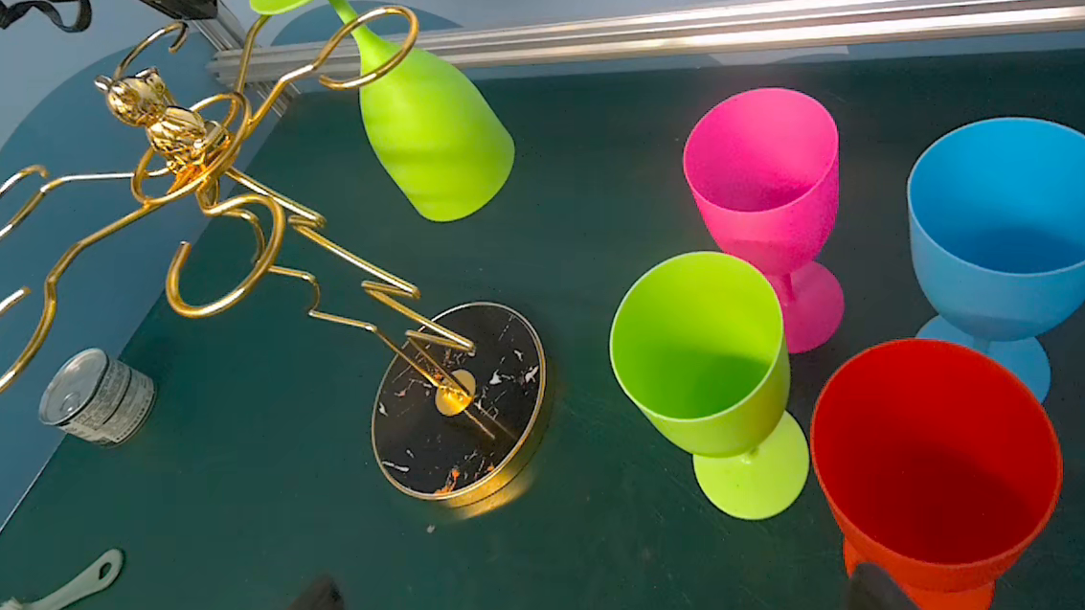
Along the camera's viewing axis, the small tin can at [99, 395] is 629 millimeters out.
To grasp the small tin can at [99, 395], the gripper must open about 95 millimeters.
